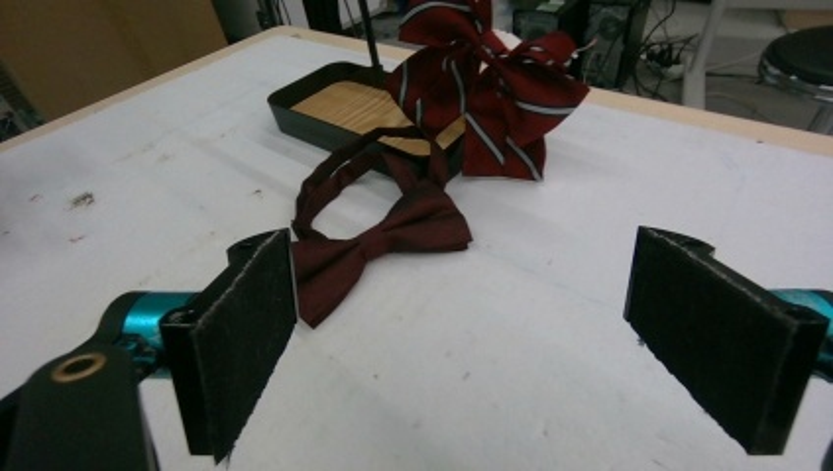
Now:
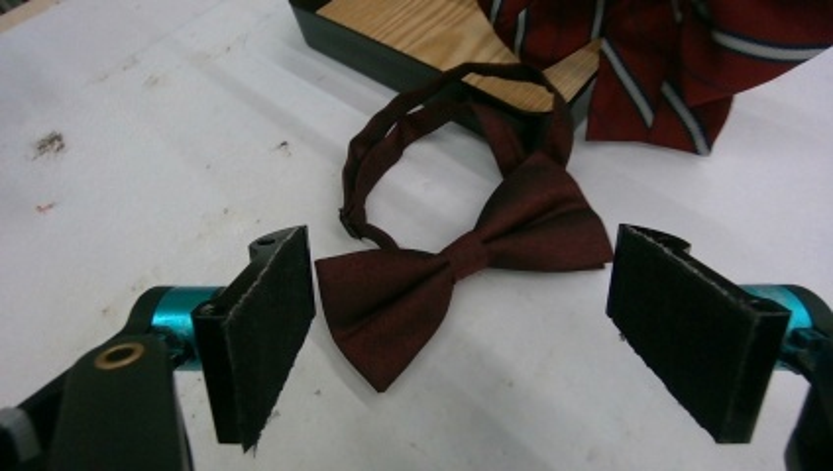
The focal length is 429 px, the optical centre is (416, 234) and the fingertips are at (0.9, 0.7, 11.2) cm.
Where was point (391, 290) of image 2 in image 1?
[320, 261]
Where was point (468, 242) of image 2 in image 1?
[373, 231]
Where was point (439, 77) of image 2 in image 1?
[359, 138]
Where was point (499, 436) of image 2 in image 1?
[389, 349]
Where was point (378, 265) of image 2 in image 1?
[313, 246]
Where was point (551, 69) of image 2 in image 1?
[440, 135]
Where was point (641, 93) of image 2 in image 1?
[494, 143]
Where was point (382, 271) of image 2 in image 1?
[315, 250]
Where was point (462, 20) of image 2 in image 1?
[389, 111]
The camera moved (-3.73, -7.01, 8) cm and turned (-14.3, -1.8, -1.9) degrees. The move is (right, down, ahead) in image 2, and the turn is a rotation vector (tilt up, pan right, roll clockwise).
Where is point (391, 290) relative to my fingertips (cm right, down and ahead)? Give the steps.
Same point in image 1: (320, 261)
Lens distortion: small
Corrected for the turn = (320, 261) rotated by (14.3, 1.8, 1.9) degrees = (334, 150)
Parallax in y = 150 - 290 = -140 px
Pixels from centre = 150 - 234 = -84 px
Depth = (focal length * move down - pixels from centre * move ahead) / parallax = (429 * (-7.01) - (-84) * 8) / (-140) = (-3007.29 - (-672)) / (-140) = -2335.29 / (-140) = 16.7 cm
Right of the camera = (x - centre x) * depth / focal length = (391 - 416) * 16.7 / 429 = -1.0 cm
Down from the camera = (y - centre y) * depth / focal length = (290 - 234) * 16.7 / 429 = 2.2 cm
Offset = (right, down, depth) - fingertips = (-1.0, 2.2, 16.7) - (0.9, 0.7, 11.2) = (-1.9, 1.5, 5.5) cm
Between the fingers? no
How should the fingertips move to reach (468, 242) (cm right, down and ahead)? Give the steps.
Same point in image 1: (373, 231)
Lens distortion: small
Corrected for the turn = (373, 231) rotated by (14.3, 1.8, 1.9) degrees = (387, 120)
Parallax in y = 120 - 242 = -122 px
Pixels from centre = 120 - 234 = -114 px
Depth = (focal length * move down - pixels from centre * move ahead) / parallax = (429 * (-7.01) - (-114) * 8) / (-122) = (-3007.29 - (-912)) / (-122) = -2095.29 / (-122) = 17.2 cm
Right of the camera = (x - centre x) * depth / focal length = (468 - 416) * 17.2 / 429 = 2.1 cm
Down from the camera = (y - centre y) * depth / focal length = (242 - 234) * 17.2 / 429 = 0.3 cm
Offset = (right, down, depth) - fingertips = (2.1, 0.3, 17.2) - (0.9, 0.7, 11.2) = (1.2, -0.4, 6.0) cm
Between the fingers? no
